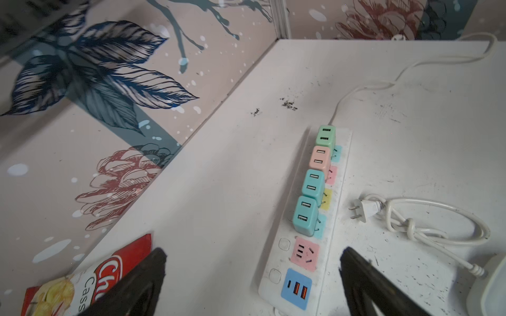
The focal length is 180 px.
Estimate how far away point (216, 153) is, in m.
0.47
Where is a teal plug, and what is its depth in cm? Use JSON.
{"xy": [306, 208], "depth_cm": 24.4}
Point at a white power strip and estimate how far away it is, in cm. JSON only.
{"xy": [275, 281], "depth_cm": 24.9}
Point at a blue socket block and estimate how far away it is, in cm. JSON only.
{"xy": [296, 290], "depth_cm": 23.7}
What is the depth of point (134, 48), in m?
0.41
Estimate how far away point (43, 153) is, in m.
0.36
